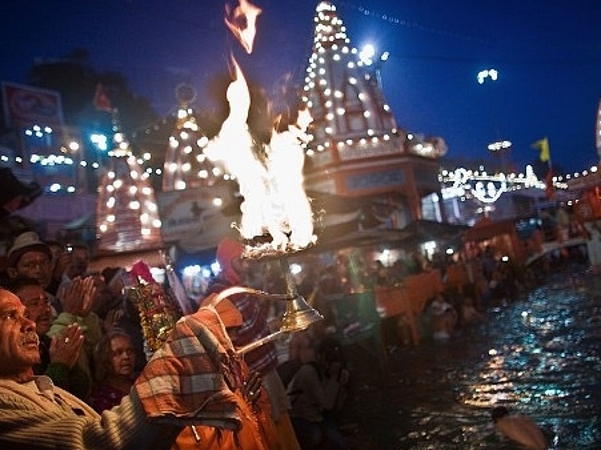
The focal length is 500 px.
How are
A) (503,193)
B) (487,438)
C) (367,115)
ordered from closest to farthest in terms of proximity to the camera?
(487,438), (367,115), (503,193)

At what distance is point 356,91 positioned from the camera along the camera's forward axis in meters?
27.6

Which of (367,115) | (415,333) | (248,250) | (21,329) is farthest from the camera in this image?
(367,115)

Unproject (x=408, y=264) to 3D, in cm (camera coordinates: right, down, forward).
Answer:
(449, 163, 2043)

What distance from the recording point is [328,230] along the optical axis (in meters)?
15.2

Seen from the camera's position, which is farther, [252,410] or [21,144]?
[21,144]

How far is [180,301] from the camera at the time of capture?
4526mm

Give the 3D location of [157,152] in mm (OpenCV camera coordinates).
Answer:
(-10753, -5503, 38417)

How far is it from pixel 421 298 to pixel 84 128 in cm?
3298

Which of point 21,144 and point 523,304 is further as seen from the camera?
point 21,144

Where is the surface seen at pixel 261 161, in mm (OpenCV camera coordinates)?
(-292, -483, 3819)

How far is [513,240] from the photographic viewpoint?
2913 centimetres

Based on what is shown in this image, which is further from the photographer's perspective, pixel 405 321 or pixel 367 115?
pixel 367 115

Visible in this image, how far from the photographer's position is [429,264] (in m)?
21.5

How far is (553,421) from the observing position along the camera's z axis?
6352 millimetres

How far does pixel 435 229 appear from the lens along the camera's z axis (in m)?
20.0

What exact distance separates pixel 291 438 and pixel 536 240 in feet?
108

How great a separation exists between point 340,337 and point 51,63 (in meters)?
39.5

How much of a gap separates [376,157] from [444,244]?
25.8 feet

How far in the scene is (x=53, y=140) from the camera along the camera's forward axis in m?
30.9

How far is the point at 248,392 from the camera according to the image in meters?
3.06

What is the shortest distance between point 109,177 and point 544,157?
42495 mm

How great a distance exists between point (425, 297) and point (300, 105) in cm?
1604
